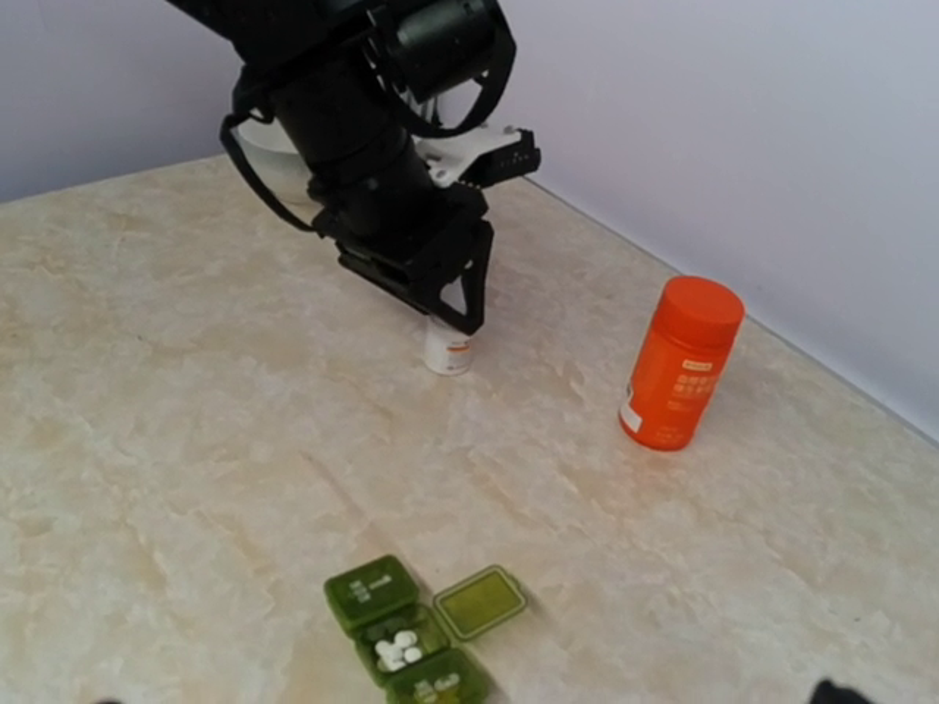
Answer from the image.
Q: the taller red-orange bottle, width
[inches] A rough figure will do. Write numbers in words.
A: Two inches
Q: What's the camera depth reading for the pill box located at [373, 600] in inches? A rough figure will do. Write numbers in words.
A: Thirteen inches
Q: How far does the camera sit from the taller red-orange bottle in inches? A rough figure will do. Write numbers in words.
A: Seventeen inches
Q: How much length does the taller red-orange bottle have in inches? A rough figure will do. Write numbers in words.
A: Five inches
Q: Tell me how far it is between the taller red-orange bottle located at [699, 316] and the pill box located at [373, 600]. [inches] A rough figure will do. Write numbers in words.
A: Ten inches
